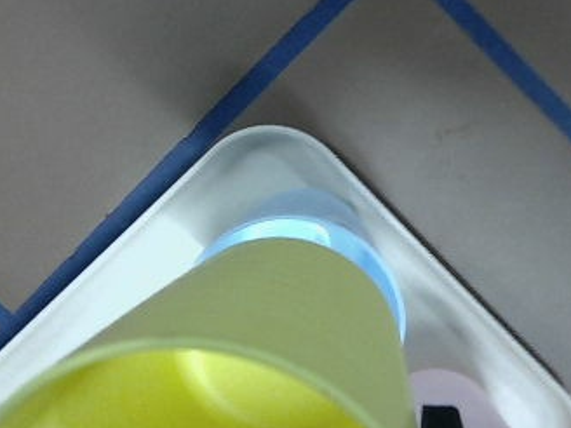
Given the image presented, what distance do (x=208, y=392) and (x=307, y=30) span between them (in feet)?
0.55

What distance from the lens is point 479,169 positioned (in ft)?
1.14

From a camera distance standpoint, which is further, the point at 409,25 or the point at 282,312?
the point at 409,25

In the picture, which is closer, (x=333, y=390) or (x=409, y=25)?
(x=333, y=390)

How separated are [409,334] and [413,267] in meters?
0.03

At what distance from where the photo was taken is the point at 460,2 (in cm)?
32.8

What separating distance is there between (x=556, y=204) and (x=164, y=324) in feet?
0.82

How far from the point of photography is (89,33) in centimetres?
34.2

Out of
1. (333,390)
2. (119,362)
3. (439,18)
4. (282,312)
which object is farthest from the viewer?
(439,18)

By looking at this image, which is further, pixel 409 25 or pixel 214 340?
pixel 409 25

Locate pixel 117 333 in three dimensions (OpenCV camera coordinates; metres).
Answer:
(-0.029, 0.021, 0.146)

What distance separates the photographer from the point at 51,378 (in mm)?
147

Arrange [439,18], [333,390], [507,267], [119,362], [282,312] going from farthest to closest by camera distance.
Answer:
1. [507,267]
2. [439,18]
3. [119,362]
4. [282,312]
5. [333,390]

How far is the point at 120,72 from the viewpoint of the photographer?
34.6 centimetres

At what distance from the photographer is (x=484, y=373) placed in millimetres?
363

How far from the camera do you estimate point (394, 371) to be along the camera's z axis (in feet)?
0.53

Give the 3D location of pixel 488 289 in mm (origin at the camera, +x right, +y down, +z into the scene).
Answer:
(91, 34, 360)

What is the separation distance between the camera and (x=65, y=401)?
0.18 m

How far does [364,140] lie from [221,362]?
146 mm

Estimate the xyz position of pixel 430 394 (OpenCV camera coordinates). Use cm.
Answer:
(6.1, 7.6, 34.1)

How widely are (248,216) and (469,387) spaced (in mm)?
123

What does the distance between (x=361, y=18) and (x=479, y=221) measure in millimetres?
103

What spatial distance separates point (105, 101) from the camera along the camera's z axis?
34.9 cm
